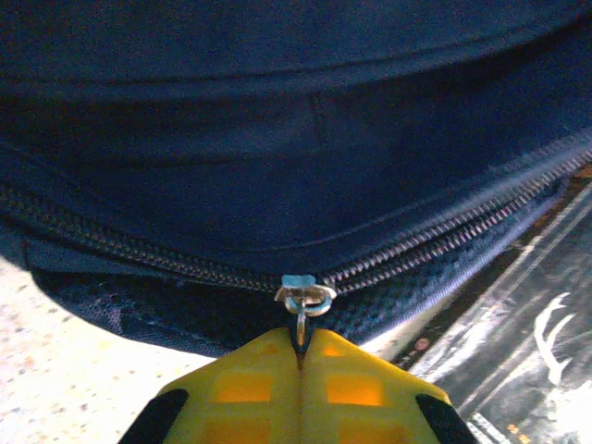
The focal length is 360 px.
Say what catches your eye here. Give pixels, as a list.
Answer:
- bag (277, 139)

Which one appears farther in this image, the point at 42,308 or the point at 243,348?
the point at 42,308

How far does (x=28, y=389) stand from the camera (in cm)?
14.2

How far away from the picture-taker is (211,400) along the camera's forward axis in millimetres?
61

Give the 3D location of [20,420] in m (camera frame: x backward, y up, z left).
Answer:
(-0.145, -0.081, 0.111)

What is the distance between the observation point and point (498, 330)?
0.536 ft

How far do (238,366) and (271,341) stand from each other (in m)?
0.01

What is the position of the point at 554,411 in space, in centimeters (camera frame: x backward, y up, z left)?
(-17.9, -9.5, -13.0)

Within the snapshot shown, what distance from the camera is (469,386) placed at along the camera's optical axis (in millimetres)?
167

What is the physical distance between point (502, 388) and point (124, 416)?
0.569 ft

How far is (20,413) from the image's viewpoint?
144 mm

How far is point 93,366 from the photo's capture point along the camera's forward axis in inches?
5.72

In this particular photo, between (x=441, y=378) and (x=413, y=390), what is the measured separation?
11.8 centimetres

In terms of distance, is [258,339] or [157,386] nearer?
[258,339]

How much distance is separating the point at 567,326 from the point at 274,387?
6.64 inches

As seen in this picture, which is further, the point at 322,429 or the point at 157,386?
the point at 157,386

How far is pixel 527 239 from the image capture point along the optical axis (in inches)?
6.31

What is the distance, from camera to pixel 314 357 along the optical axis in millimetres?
76
